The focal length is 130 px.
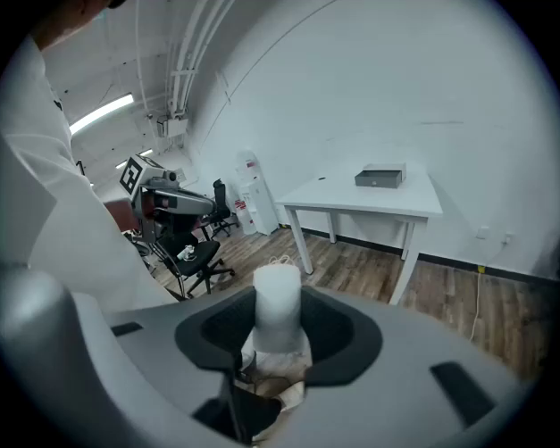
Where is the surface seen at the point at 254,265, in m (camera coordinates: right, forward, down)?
(-0.281, 1.473, 0.470)

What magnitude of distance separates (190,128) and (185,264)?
11.341ft

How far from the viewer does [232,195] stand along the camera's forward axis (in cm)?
260.7

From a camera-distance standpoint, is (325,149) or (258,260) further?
(258,260)

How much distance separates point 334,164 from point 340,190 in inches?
17.35

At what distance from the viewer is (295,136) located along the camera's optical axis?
1.091 meters

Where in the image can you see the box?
(380,176)

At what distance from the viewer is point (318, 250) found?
1338 mm

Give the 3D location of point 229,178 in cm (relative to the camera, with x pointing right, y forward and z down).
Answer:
(-96.0, 237.6, -85.1)

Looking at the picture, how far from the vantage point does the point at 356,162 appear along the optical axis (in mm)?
865

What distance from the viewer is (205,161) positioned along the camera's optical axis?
112.42 inches

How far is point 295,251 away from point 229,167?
1.774 metres

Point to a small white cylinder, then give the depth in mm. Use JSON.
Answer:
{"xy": [279, 298], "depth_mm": 94}

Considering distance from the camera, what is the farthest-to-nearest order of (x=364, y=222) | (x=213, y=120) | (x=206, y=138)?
(x=206, y=138) > (x=213, y=120) > (x=364, y=222)

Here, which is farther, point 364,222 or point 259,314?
point 364,222

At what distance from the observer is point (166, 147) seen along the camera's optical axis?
291.9 centimetres

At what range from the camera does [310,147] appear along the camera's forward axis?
1.058m

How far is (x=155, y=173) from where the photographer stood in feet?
0.608

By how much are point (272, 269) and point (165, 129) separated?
367.9cm
